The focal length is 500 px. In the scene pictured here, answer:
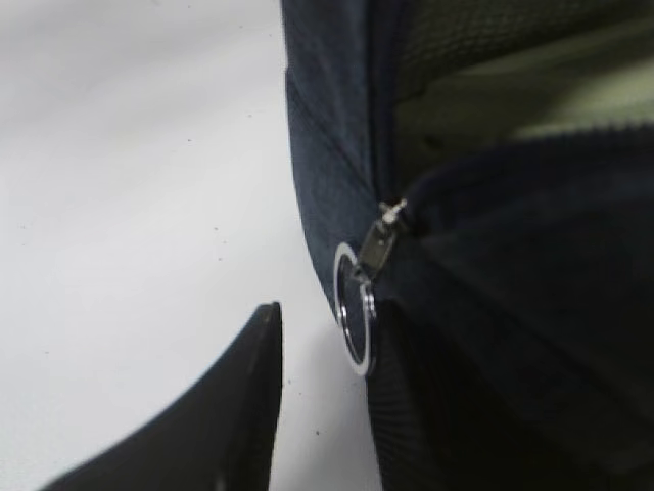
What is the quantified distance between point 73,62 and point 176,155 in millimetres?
85

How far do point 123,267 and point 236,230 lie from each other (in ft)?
0.147

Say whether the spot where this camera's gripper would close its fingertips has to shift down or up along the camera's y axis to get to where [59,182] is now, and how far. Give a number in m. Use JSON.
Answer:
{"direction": "up", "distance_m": 0.044}

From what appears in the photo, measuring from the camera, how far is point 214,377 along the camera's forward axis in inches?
3.31

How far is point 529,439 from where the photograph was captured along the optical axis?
0.068 metres

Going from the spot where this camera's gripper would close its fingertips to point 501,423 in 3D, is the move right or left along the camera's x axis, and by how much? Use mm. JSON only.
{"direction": "right", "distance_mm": 25}

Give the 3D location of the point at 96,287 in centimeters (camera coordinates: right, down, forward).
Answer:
(-8.7, 2.3, 18.9)

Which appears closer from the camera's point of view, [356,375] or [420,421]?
[420,421]

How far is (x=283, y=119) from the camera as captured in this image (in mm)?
229

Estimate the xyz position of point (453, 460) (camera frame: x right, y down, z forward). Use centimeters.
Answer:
(1.5, 2.8, 6.1)

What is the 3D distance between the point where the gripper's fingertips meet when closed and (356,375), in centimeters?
5.5

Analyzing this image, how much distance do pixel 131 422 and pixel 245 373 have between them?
101 mm

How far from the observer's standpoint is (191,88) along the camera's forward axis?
0.790 feet

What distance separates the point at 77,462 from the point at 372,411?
0.103m

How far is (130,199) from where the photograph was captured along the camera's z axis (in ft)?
0.685

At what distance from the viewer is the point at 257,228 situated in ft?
0.656

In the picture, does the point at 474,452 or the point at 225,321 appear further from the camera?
the point at 225,321

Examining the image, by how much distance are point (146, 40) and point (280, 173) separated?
0.112 m

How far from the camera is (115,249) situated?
197mm

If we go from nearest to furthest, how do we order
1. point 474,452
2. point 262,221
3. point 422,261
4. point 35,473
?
1. point 474,452
2. point 422,261
3. point 35,473
4. point 262,221

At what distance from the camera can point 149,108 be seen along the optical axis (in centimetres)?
23.5

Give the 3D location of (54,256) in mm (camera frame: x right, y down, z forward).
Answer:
(-107, 11, 196)

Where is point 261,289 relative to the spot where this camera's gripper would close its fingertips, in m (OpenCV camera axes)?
(-0.024, -0.002, 0.065)

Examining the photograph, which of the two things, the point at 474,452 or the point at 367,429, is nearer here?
the point at 474,452

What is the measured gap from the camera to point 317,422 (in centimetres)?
16.2

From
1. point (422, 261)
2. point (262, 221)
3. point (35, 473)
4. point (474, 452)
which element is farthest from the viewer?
point (262, 221)
